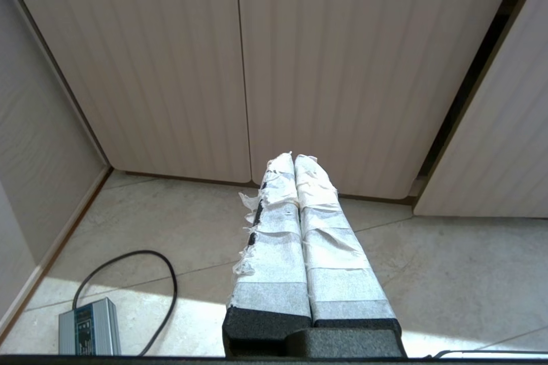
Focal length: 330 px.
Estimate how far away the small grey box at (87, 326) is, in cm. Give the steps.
Actual size ~ 12.1 cm
Edges: (59, 326), (117, 326)
Size in the image = 117 - 59 = 58 px
Distance from the camera = focal length * actual size / size in the image = 330 * 12.1 / 58 = 68.8 cm
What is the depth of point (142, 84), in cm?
75.1
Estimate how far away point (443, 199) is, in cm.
89.0
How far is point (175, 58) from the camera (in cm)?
69.0
